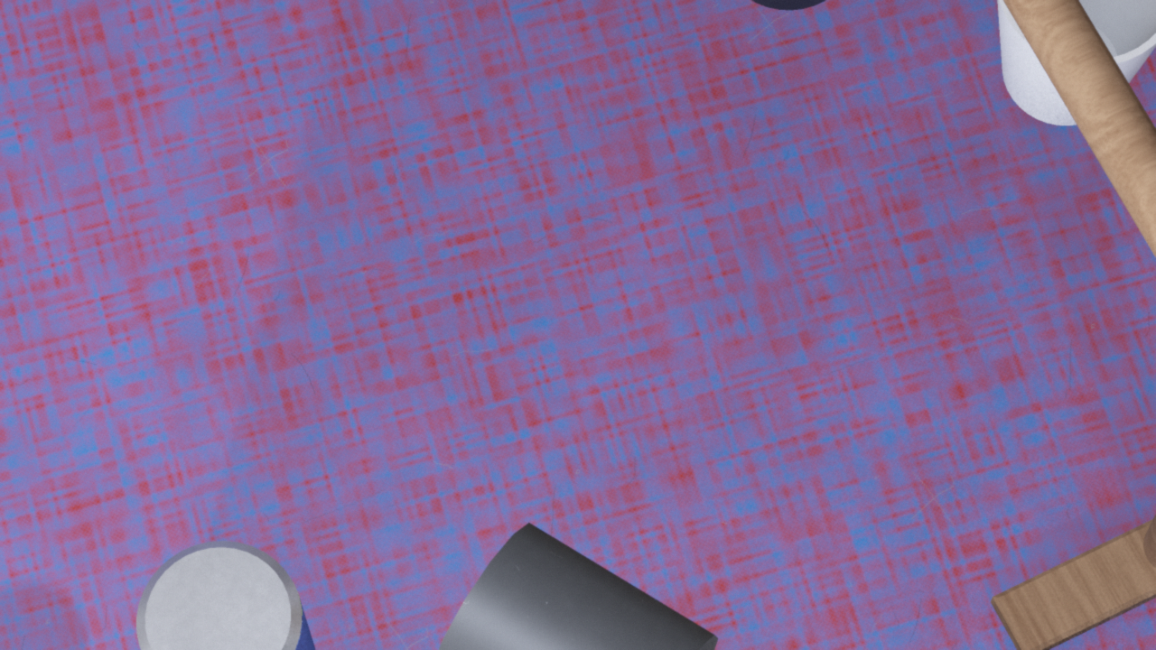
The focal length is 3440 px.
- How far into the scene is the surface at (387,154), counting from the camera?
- Roughly 1.57 metres.
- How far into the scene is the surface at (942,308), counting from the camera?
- Roughly 1.54 metres.
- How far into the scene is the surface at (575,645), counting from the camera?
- Roughly 1.06 metres.
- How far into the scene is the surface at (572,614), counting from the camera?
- Roughly 1.07 metres.
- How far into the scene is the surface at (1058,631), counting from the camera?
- Roughly 1.47 metres.
